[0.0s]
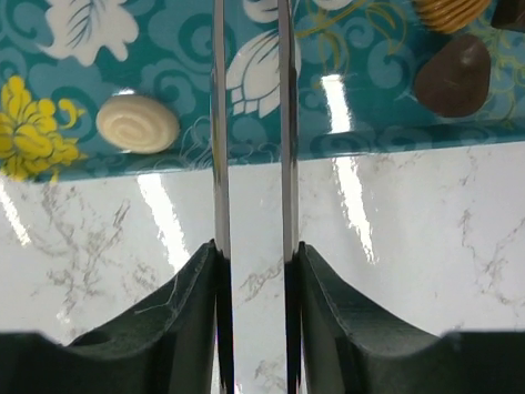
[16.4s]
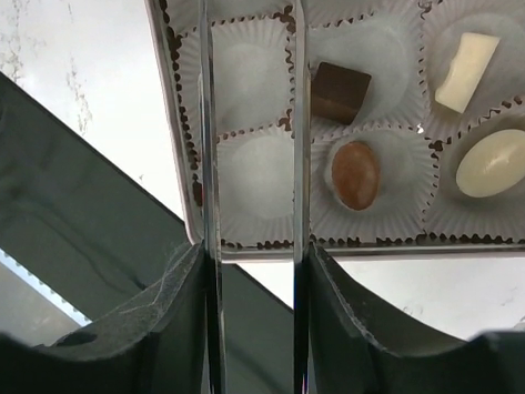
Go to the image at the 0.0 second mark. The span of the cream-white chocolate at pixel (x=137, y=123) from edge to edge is 3.7 centimeters.
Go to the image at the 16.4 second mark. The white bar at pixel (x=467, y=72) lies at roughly 19.8 centimeters from the camera.
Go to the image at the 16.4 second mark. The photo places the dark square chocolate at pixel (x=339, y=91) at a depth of 21.2 centimeters.
